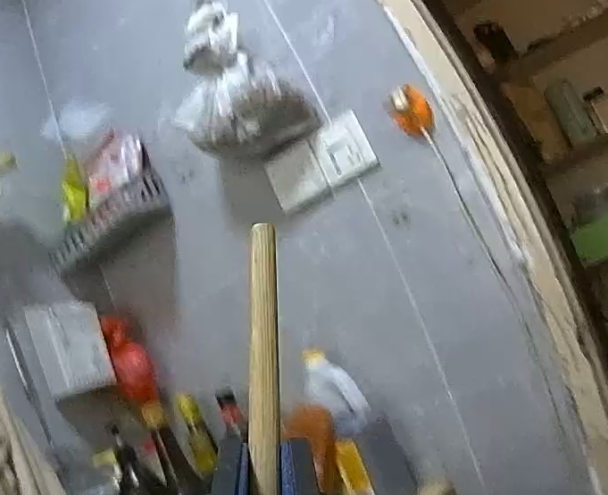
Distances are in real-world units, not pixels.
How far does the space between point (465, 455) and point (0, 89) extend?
118.1 cm

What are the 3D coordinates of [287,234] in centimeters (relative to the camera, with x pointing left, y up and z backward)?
(2.6, 2.0, -86.3)

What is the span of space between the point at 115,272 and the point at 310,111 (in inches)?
20.90

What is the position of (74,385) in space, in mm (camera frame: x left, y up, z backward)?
(386, -227, -847)

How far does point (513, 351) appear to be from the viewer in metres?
0.70

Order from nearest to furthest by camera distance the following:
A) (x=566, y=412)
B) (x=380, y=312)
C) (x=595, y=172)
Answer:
(x=566, y=412) < (x=380, y=312) < (x=595, y=172)

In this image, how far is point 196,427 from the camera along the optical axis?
899 millimetres

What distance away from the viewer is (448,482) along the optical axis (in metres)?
0.73

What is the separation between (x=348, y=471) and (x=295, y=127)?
50.2 centimetres

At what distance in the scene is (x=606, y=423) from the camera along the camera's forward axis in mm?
636

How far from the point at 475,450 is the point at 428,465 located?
77 millimetres

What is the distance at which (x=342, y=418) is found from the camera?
28.51 inches

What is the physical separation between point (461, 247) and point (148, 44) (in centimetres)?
70.6

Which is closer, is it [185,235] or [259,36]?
[259,36]

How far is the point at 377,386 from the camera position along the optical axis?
2.605 feet

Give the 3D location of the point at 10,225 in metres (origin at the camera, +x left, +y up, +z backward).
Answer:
(0.565, 0.055, -0.958)

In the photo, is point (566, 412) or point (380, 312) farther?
point (380, 312)

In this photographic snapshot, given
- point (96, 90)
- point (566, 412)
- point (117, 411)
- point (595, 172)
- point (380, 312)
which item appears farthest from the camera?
point (595, 172)

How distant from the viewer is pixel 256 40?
877 millimetres

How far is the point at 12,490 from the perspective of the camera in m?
0.69

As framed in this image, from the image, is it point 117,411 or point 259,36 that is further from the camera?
point 117,411

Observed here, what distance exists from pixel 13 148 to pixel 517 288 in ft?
3.27

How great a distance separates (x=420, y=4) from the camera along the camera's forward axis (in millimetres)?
768
